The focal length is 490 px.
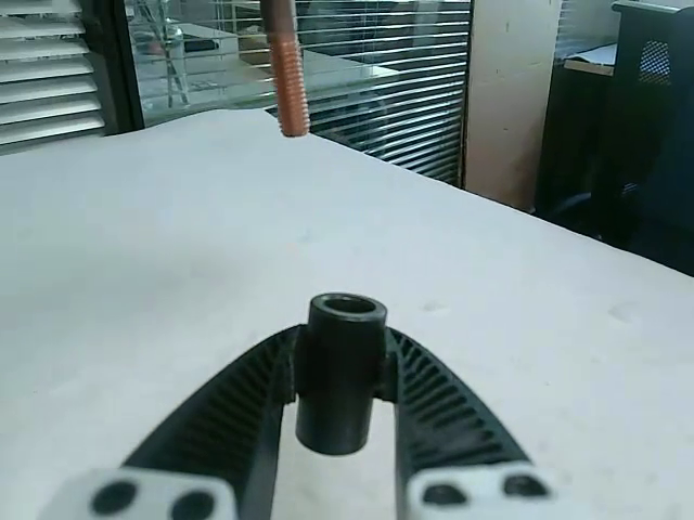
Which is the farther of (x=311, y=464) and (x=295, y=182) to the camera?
(x=295, y=182)

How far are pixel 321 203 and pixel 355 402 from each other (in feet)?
1.26

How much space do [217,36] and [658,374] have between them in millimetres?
821

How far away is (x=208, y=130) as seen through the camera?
67.0 centimetres

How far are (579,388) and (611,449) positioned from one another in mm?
43

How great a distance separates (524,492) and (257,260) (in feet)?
1.11

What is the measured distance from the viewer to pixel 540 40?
1.41 metres

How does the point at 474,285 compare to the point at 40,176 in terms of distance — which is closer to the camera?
the point at 474,285

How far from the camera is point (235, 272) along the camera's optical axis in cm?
37.8

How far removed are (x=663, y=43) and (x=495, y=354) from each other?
0.41 metres

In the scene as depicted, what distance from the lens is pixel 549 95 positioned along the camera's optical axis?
159.1 cm

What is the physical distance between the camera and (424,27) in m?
1.12

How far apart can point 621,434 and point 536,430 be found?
4.7cm

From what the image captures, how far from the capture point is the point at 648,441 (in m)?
0.26

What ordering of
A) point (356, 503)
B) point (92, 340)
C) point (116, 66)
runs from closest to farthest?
1. point (356, 503)
2. point (92, 340)
3. point (116, 66)

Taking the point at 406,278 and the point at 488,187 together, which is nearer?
the point at 406,278

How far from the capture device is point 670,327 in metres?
0.35

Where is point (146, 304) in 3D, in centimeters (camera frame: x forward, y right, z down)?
(33.8, -14.5, 3.1)

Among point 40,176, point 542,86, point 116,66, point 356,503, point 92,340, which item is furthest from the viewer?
point 542,86

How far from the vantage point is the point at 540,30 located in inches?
54.73

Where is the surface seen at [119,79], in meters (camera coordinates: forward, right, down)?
(0.713, -0.345, -0.263)

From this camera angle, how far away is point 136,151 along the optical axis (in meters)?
0.59

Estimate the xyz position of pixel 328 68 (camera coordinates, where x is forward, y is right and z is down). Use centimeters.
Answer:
(101.4, -6.0, -39.7)
